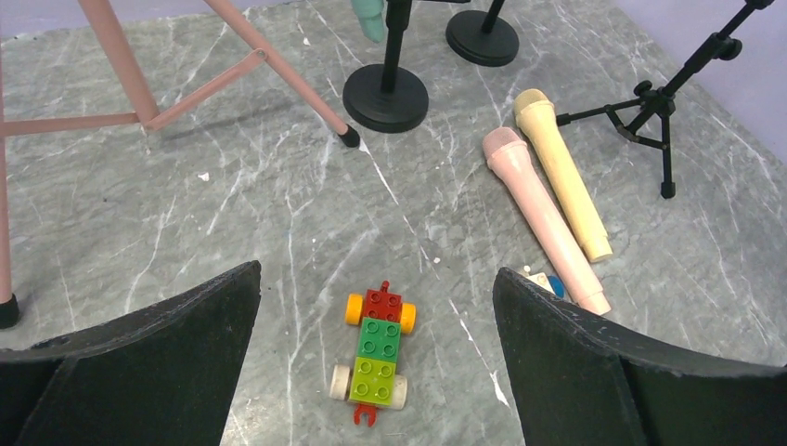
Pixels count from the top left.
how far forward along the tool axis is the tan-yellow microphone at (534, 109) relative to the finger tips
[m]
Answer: 0.35 m
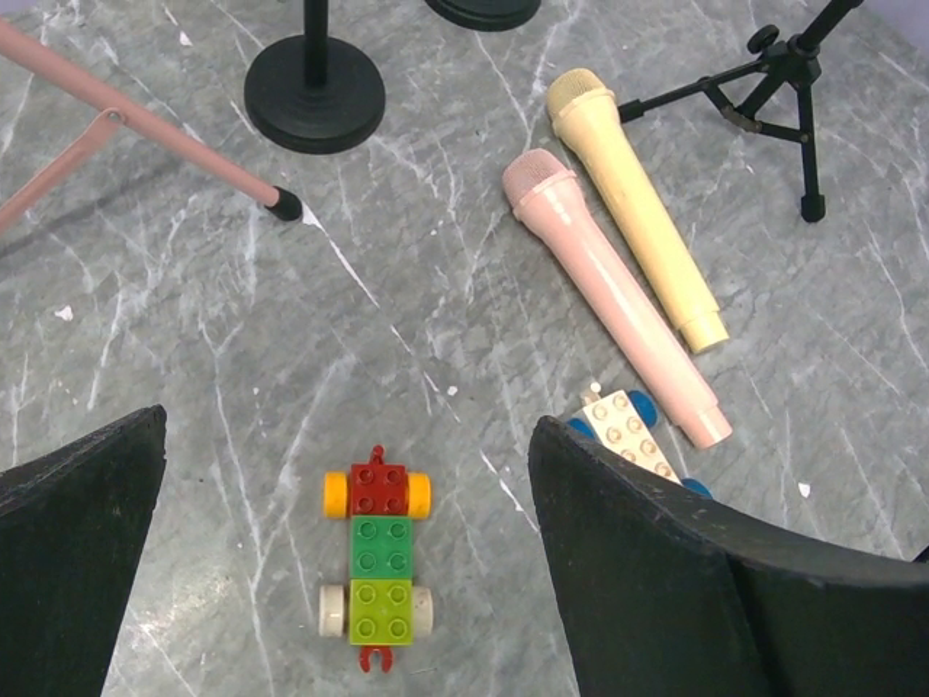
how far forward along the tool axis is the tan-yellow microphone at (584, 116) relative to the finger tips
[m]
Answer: 0.35 m
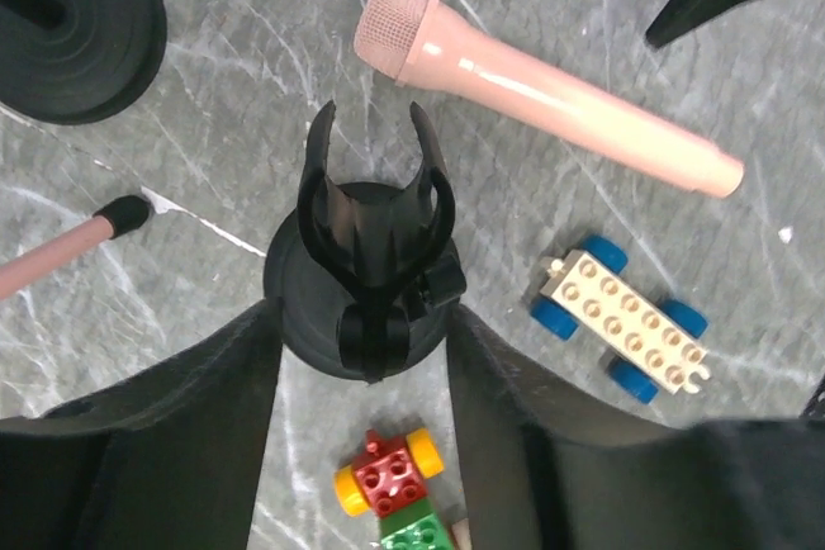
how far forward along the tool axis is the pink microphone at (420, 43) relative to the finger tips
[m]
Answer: 0.17 m
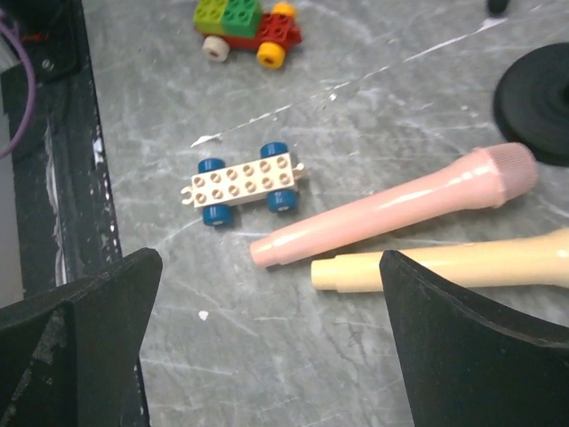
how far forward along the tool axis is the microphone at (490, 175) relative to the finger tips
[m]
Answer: 0.12 m
